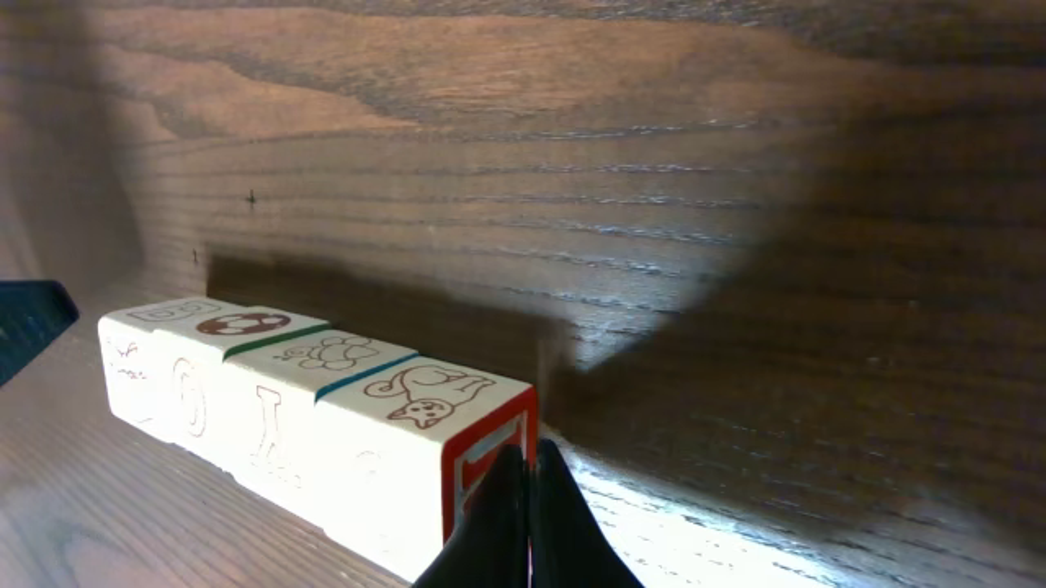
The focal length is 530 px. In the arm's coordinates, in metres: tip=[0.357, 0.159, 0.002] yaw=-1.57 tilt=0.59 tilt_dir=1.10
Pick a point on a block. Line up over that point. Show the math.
Block: pixel (415, 425)
Spot straight below the gripper: (551, 456)
Gap right in the image: about -0.012 m
Gap up in the image: about 0.013 m
Image right, in the arm's axes = (cos(yaw), sin(yaw)) = (cos(-1.57), sin(-1.57)) = (0.001, -1.000)
Image up, in the arm's axes = (-sin(yaw), cos(yaw)) = (1.000, 0.001)
Move = gap right * image right + gap up * image up = -0.012 * (0.001, -1.000) + 0.013 * (1.000, 0.001) = (0.013, 0.012) m
Goal = tip + move = (0.357, 0.159) + (0.013, 0.012) = (0.370, 0.171) m
Distance to move = sqrt(0.013^2 + 0.012^2) = 0.018 m
Lined up before moving (within 0.02 m)? 0.018 < 0.02, so yes
